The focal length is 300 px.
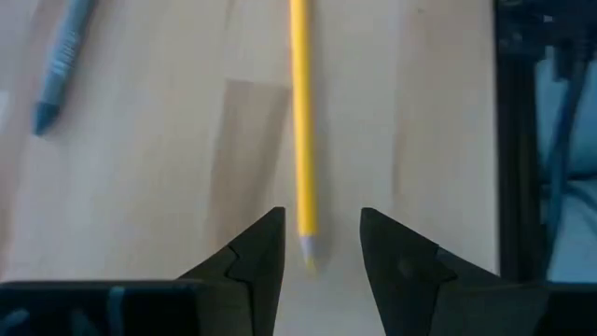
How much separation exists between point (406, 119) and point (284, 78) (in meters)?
0.062

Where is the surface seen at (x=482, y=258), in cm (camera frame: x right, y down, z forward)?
(8.3, 4.0, 13.7)

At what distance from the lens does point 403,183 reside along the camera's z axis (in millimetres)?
141

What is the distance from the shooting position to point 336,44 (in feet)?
0.492

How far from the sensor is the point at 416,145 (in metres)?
0.144

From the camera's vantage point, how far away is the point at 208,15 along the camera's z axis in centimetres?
14.8

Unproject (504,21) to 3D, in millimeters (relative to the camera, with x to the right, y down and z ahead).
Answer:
(105, -77, 154)

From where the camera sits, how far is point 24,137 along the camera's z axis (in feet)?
0.435

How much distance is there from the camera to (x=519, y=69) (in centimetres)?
15.2

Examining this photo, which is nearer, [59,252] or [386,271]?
[386,271]

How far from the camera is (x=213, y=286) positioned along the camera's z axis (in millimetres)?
41

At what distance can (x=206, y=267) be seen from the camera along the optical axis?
0.063 metres

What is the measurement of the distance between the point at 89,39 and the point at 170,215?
9.3cm

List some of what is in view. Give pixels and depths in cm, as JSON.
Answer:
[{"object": "long yellow pencil", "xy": [300, 121], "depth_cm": 14.1}, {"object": "table", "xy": [168, 168], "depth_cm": 13.4}]

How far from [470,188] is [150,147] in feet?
0.490

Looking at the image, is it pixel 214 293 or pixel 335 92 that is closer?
pixel 214 293

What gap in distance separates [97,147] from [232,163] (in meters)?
0.061
